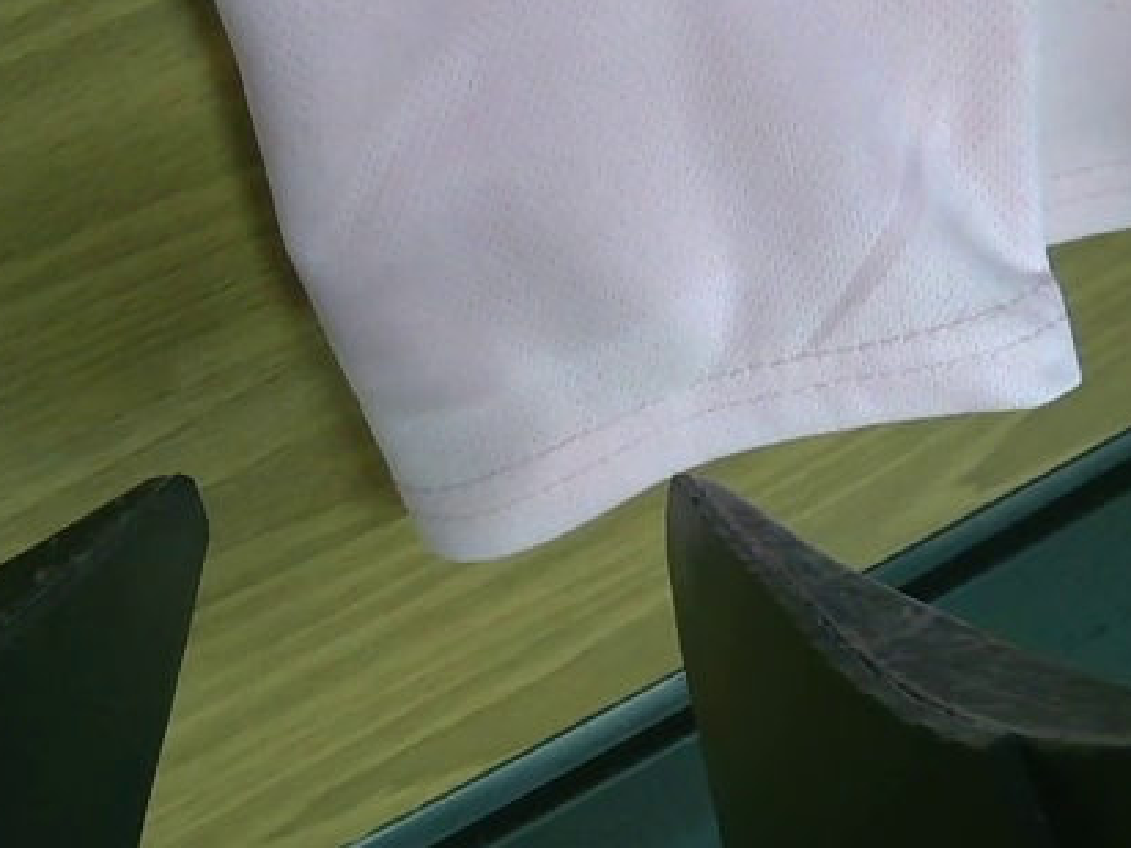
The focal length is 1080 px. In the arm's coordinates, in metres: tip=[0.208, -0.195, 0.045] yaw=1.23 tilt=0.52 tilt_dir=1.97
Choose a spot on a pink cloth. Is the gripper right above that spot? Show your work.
Pink cloth: pixel (695, 50)
Spot straight below the gripper: (377, 412)
Gap right in the image ≈ 0.051 m
Gap up in the image ≈ 0.052 m
Image right, in the arm's axes = (cos(yaw), sin(yaw)) = (cos(1.23), sin(1.23)) = (0.334, 0.942)
Image up, in the arm's axes = (-sin(yaw), cos(yaw)) = (-0.942, 0.334)
Move = gap right × image right + gap up × image up = 0.051 × (0.334, 0.942) + 0.052 × (-0.942, 0.334) = (-0.032, 0.065) m
Target = tip + move = (0.208, -0.195) + (-0.032, 0.065) = (0.176, -0.130) m
Length of the move = √((-0.032)² + 0.065²) = 0.072 m
Lined up (within 0.02 m)? 0.072 ≥ 0.02, so no
